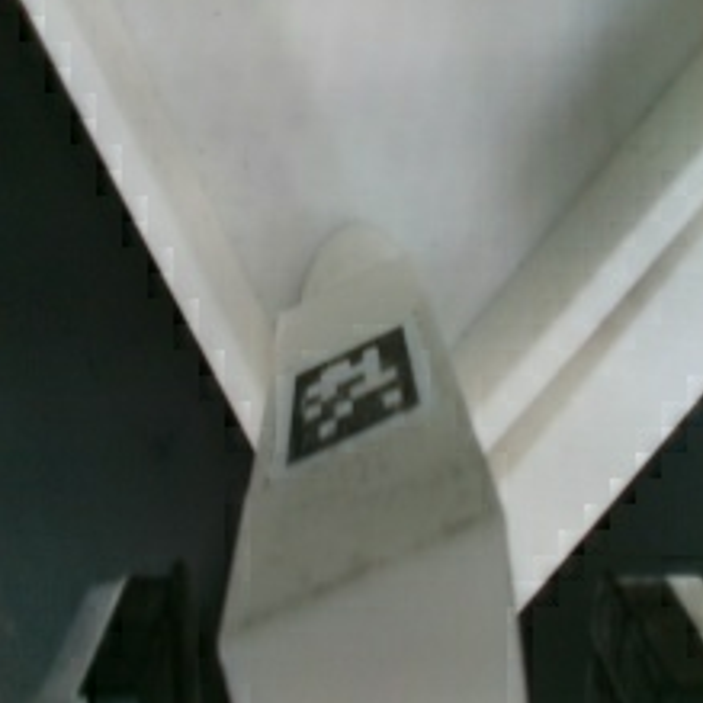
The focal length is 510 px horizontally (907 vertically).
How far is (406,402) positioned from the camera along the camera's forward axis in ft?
0.248

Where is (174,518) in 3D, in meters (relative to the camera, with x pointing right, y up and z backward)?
(-0.053, -0.028, -0.152)

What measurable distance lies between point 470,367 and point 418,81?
44mm

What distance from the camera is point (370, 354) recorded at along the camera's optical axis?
90mm

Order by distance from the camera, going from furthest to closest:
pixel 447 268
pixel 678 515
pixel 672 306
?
pixel 678 515
pixel 447 268
pixel 672 306

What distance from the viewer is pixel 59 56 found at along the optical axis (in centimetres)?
10.1

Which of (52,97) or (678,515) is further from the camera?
(678,515)

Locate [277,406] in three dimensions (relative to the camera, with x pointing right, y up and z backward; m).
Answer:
(-0.013, -0.005, -0.089)

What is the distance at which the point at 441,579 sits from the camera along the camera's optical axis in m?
0.055

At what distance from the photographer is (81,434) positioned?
146 millimetres

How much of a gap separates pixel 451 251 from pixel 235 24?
2.53 inches

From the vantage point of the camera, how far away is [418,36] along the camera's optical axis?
0.415 feet

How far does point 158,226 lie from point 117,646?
52 millimetres

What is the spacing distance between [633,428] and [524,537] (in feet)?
0.095

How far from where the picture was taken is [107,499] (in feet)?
0.494

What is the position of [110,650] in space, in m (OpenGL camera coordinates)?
(-0.034, -0.023, -0.072)

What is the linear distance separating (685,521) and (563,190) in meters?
0.077

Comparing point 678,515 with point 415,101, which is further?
point 678,515

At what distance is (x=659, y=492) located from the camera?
0.156 meters

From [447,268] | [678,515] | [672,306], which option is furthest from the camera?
[678,515]

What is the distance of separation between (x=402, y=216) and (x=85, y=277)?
8.6 centimetres

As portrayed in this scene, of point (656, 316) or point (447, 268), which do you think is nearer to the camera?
point (656, 316)

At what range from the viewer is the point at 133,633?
0.241ft
